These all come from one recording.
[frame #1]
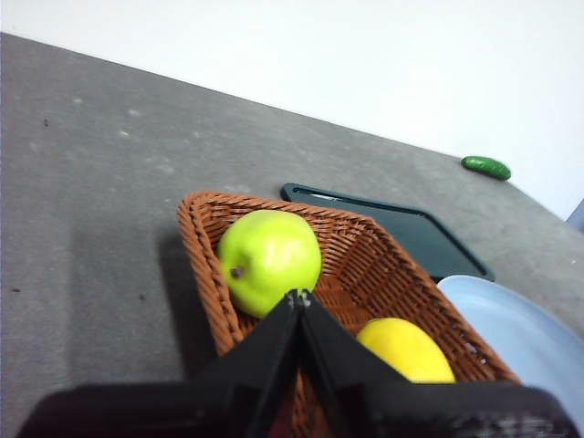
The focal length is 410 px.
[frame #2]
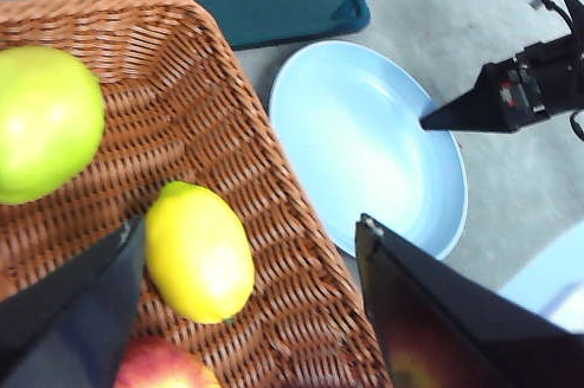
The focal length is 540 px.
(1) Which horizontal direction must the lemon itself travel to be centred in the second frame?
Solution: Right
